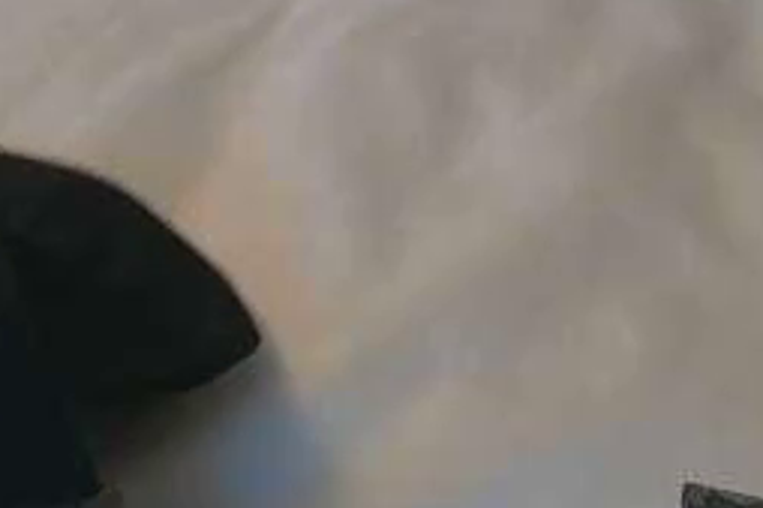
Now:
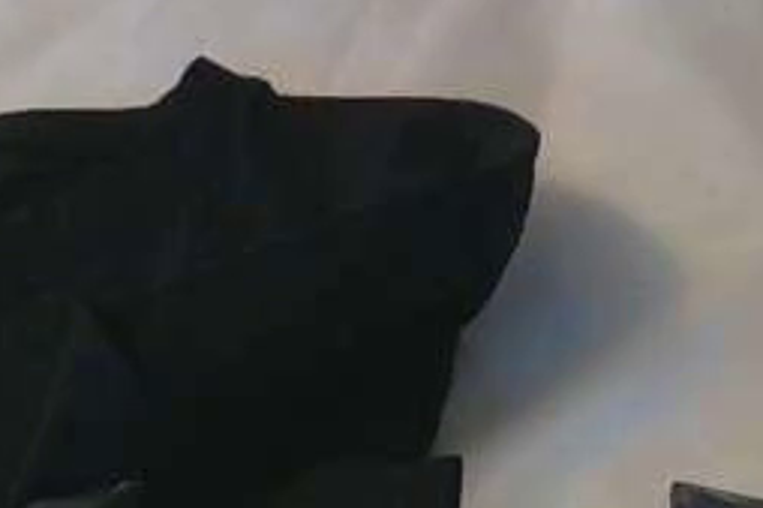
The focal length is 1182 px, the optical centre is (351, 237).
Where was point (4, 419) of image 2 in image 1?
out of view
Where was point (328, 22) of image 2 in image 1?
[24, 66]
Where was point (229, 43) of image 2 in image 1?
out of view
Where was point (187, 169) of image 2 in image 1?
out of view
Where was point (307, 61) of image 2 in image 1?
out of view
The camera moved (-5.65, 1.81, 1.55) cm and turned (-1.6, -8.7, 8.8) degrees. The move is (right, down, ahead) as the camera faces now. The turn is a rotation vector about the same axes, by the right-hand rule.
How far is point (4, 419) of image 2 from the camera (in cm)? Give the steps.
Match in image 1: out of view, so can't triangulate
Depth by eye: about 29.2 cm
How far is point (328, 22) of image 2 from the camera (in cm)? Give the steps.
Match in image 1: (24, 66)
Lens distortion: small
Without the rotation = (24, 66) rotated by (1.6, 8.7, -8.8) degrees = (185, 75)
Shift in x = 185 - 328 = -143 px
Pixels from centre = 185 - 351 = -166 px
Depth = (focal length * move right - pixels from centre * move ahead) / shift = (1182 * (-5.65) - (-166) * 1.55) / (-143) = (-6678.3 - (-257.3)) / (-143) = -6421 / (-143) = 44.9 cm
